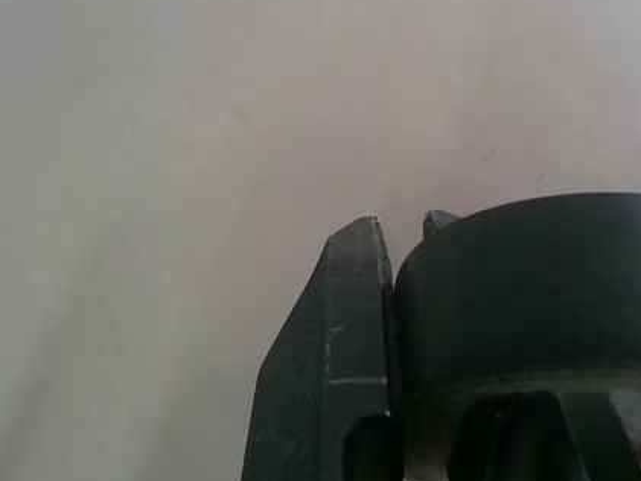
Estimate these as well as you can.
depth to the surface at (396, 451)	0.06 metres
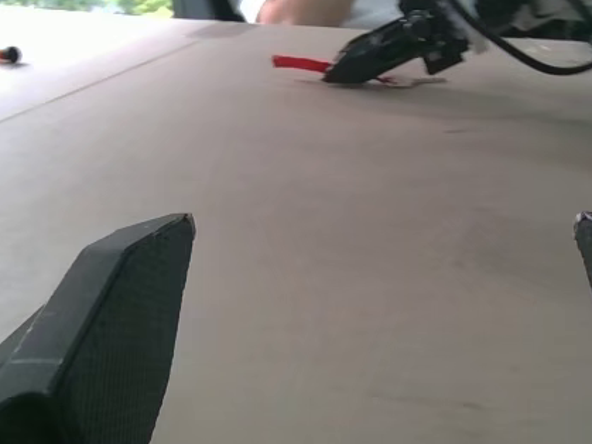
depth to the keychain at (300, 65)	0.47 metres
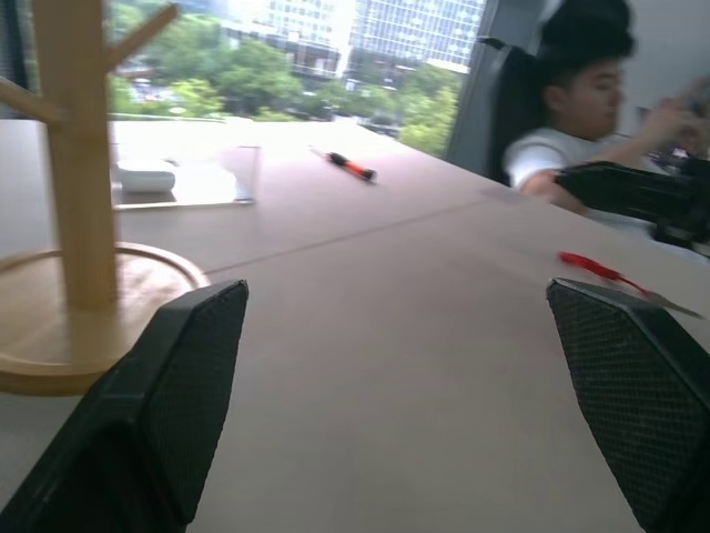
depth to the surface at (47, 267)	0.26 metres
